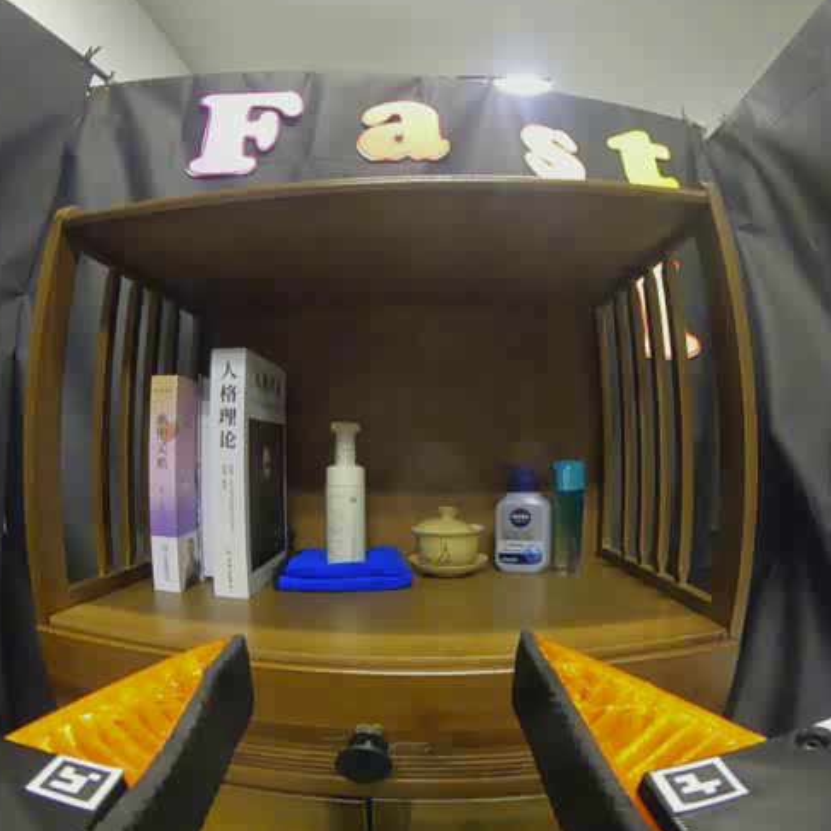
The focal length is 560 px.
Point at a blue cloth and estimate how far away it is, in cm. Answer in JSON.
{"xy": [379, 574], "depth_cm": 53.3}
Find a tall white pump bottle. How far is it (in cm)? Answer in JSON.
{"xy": [342, 475], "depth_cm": 59.7}
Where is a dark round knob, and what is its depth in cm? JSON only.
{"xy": [364, 761], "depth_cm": 29.6}
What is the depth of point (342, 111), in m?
1.226
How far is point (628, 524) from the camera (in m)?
0.569
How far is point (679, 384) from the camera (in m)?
0.442
